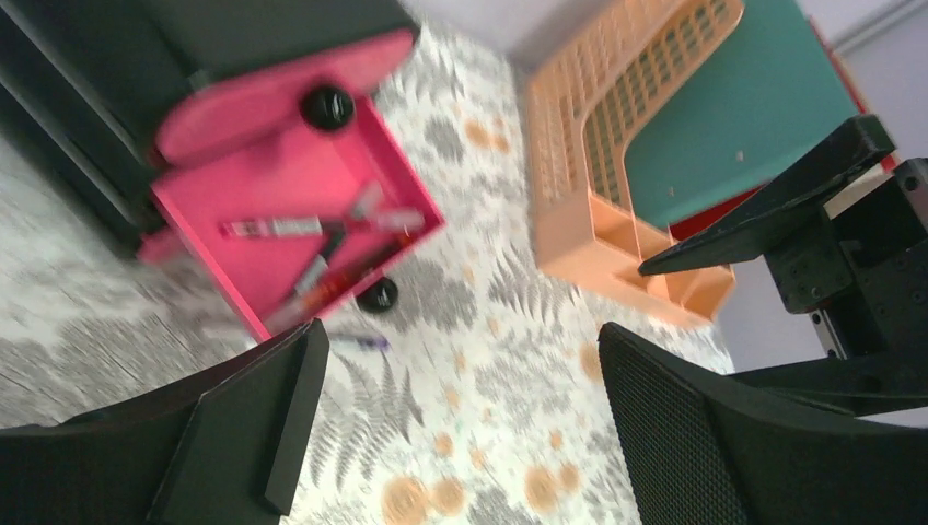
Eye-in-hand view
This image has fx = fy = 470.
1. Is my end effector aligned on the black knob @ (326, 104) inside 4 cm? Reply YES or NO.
NO
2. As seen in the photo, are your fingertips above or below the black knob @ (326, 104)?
below
